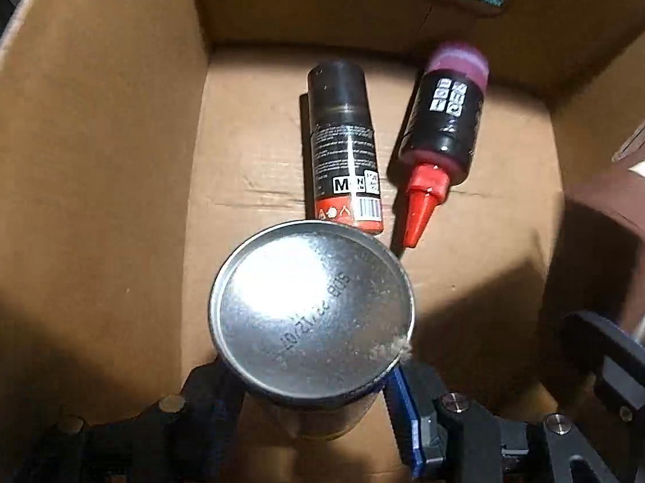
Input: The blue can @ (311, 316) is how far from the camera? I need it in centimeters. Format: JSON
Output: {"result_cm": 7.2}
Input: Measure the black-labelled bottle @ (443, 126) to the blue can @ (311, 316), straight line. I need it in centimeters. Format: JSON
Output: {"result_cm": 14.3}
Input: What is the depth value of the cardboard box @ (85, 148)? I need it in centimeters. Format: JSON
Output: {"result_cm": 7.9}
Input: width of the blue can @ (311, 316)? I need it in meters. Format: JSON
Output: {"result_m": 0.044}
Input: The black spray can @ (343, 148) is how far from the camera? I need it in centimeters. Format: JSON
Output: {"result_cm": 17.0}
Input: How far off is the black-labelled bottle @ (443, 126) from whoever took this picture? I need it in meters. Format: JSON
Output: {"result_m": 0.171}
